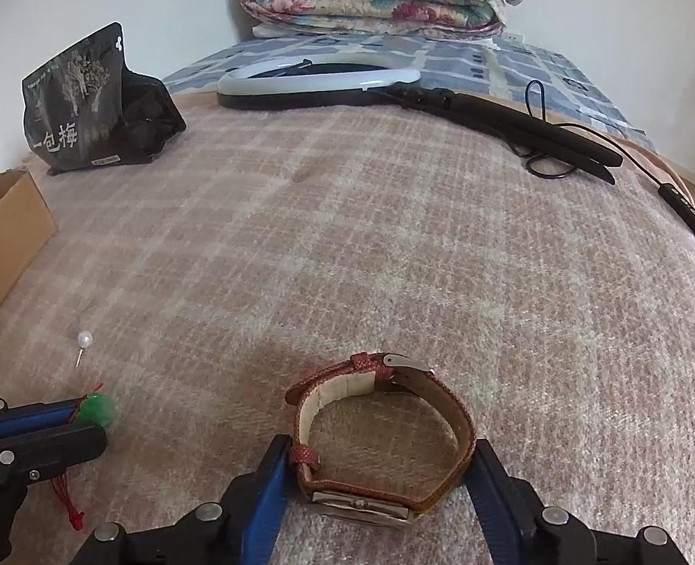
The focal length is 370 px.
- how far between the red leather watch at pixel <382, 440> and the spot at <310, 50>
- 31 inches
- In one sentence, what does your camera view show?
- It shows a gripper around a strap watch on a checked blanket, with another gripper holding a small green object on the left and various items further back.
- what is distance of the red leather watch at pixel <382, 440> to the camera
- 5 inches
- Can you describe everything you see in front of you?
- A watch with a reddish-brown strap stands on its side between my gripper's two fingers, on a checked beige-pink blanket. To the left are a white-headed pin, a green object with red cord held by another black gripper, the edge of a cardboard box and a dark packet with Chinese writing. At the back are a white and black ring-shaped object, some black rods and a cable, with folded floral bedding beyond them.
- Determine the distance from the spot at <339, 523> to the spot at <83, 226>.
- 11 inches
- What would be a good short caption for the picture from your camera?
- Gripper around a watch on a blanket
